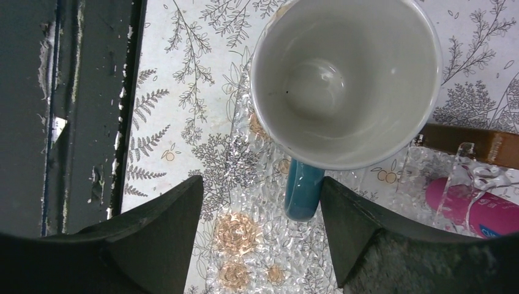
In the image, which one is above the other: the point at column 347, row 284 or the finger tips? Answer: the finger tips
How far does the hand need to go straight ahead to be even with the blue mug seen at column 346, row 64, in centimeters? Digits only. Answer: 4.3
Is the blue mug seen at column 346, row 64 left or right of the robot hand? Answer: right
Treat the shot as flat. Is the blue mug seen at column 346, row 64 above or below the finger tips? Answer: above
